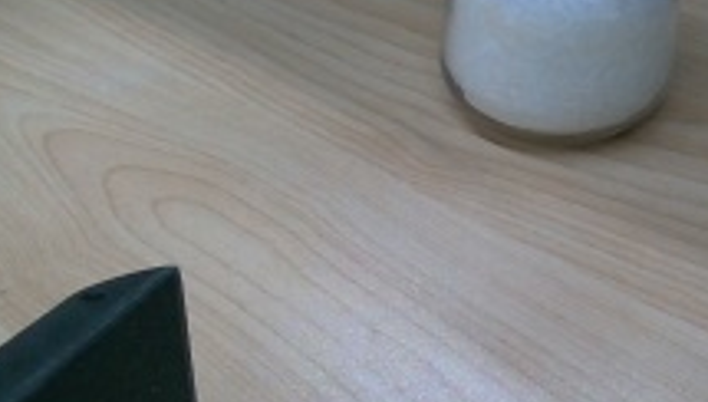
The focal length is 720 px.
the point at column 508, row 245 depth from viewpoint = 0.15 m
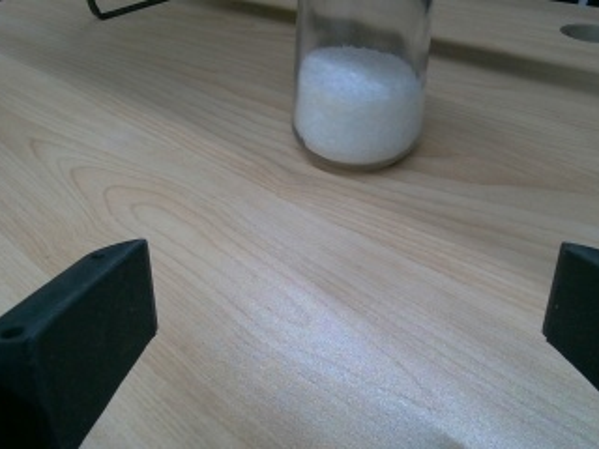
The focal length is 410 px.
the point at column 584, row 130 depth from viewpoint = 0.19 m
